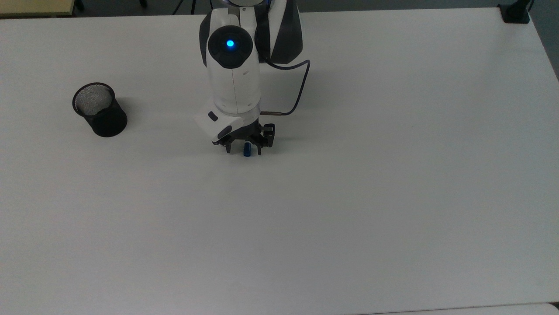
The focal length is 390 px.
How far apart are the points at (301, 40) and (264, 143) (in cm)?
26.0
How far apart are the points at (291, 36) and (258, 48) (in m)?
0.060
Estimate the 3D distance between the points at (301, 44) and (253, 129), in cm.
19.0
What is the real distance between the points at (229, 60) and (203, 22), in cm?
13.2
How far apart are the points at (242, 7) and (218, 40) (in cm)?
11.8
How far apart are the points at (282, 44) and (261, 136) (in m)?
0.254
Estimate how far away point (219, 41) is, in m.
0.588
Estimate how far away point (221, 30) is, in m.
0.594
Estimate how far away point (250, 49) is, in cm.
59.0
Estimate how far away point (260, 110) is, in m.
0.732
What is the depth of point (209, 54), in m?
0.587
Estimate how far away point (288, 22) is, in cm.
65.2
